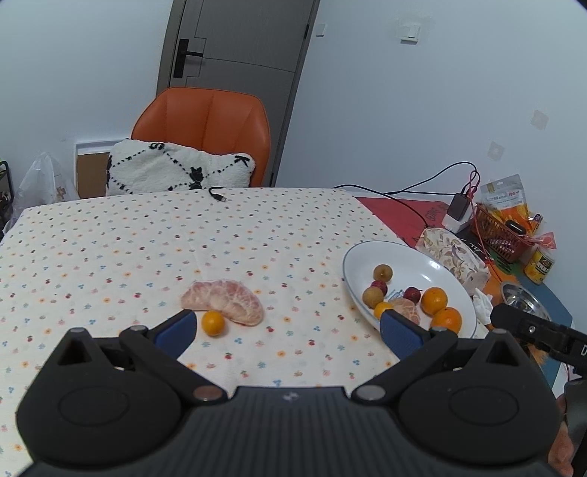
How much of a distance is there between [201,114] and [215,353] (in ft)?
2.765

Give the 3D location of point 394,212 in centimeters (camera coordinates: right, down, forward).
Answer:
(24.6, -6.5, 64.7)

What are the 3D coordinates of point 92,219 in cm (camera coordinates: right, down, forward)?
(-31.7, -3.2, 35.5)

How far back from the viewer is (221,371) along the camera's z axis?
0.226 meters

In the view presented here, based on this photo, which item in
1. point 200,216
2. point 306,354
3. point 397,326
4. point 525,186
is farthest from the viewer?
point 525,186

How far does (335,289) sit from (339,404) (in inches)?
12.16

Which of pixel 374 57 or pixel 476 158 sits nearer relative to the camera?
pixel 476 158

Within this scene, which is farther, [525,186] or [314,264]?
[525,186]

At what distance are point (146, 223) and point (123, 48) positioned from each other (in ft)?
4.517

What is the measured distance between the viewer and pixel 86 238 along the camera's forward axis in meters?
0.317

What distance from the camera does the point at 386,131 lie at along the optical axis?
3.617ft

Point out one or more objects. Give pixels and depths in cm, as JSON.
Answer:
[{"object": "white plate", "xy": [434, 263], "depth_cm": 40.3}, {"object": "small orange fruit", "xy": [213, 322], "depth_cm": 24.9}]

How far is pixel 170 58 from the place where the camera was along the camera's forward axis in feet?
3.894

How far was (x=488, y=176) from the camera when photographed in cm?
74.1

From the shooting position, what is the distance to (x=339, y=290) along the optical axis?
360mm

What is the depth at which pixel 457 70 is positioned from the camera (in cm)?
74.8

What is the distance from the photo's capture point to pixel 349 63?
3.996ft

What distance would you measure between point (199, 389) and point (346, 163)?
1385mm
